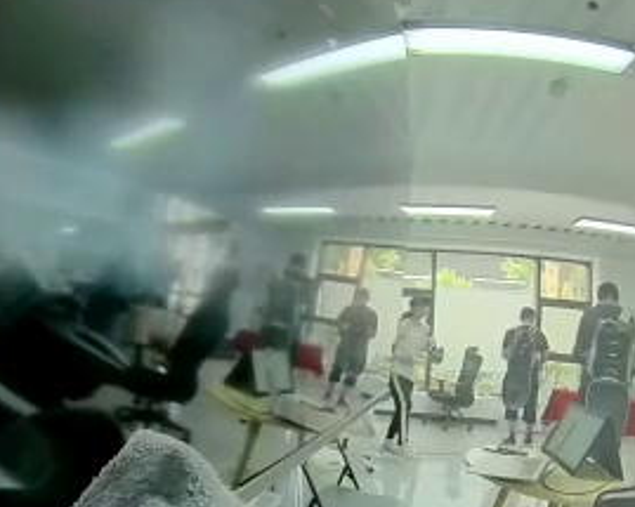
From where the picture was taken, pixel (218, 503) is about 8 cm away.
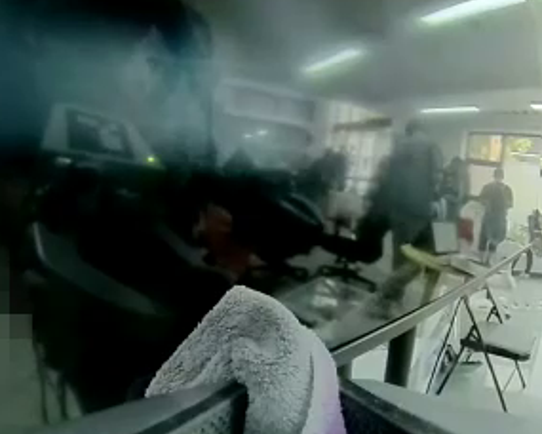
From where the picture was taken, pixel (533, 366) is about 155 cm away.
